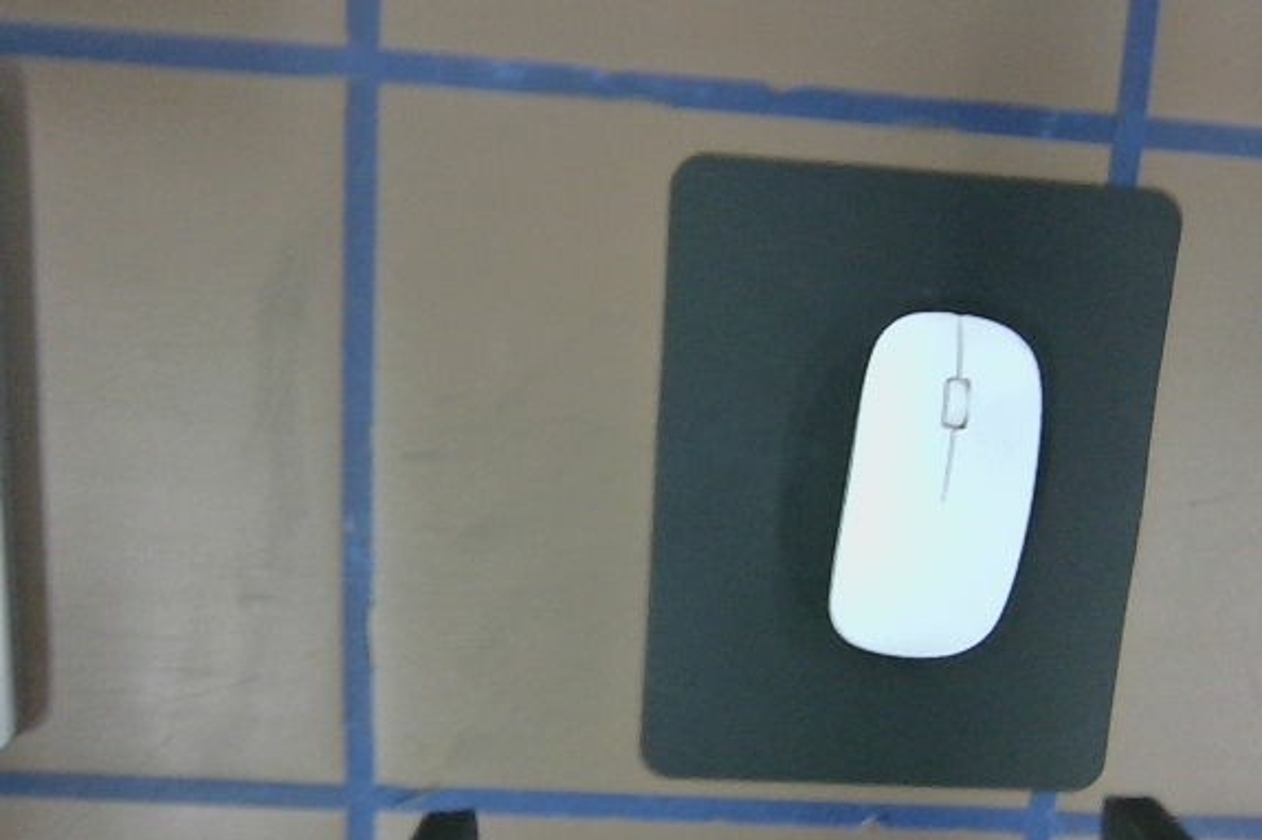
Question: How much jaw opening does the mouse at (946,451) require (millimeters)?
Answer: Probably around 57 mm.

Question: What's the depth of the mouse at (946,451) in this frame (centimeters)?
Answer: 30.7 cm or so.

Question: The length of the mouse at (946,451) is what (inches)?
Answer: Best guess, 4.3 in.

